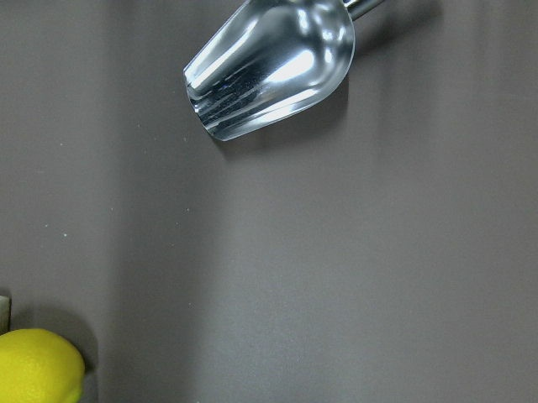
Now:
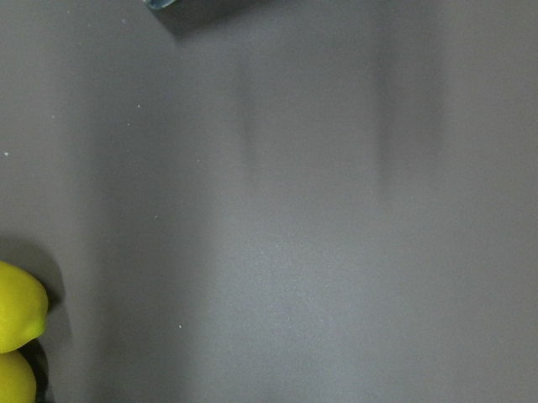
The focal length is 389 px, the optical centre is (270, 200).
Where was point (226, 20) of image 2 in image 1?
[270, 150]
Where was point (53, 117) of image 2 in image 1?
[111, 209]
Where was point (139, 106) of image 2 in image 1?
[187, 209]
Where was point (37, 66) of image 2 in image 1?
[104, 166]
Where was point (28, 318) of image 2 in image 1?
[69, 388]
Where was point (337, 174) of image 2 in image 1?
[349, 284]
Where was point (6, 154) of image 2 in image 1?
[64, 235]
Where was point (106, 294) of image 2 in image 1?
[135, 366]
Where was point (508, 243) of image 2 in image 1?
[487, 357]
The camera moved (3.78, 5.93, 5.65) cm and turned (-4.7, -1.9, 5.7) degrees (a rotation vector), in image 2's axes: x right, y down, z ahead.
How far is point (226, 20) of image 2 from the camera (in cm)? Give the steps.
Same point in image 1: (270, 150)
Lens distortion: small
Corrected for the turn = (270, 150) rotated by (4.7, 1.9, -5.7) degrees = (276, 117)
Shift in y = 117 − 20 = 97 px
Pixels from centre = 117 − 200 = -83 px
Depth = (focal length × move down − pixels from centre × move ahead) ÷ shift = (389 × 5.93 − (-83) × 5.65) ÷ 97 = (2306.77 − (-468.95)) ÷ 97 = 2775.72 ÷ 97 = 28.6 cm
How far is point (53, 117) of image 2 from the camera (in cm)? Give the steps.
Same point in image 1: (111, 209)
Lens distortion: small
Corrected for the turn = (111, 209) rotated by (4.7, 1.9, -5.7) degrees = (126, 192)
Shift in y = 192 − 117 = 75 px
Pixels from centre = 192 − 200 = -8 px
Depth = (focal length × move down − pixels from centre × move ahead) ÷ shift = (389 × 5.93 − (-8) × 5.65) ÷ 75 = (2306.77 − (-45.2)) ÷ 75 = 2351.97 ÷ 75 = 31.4 cm
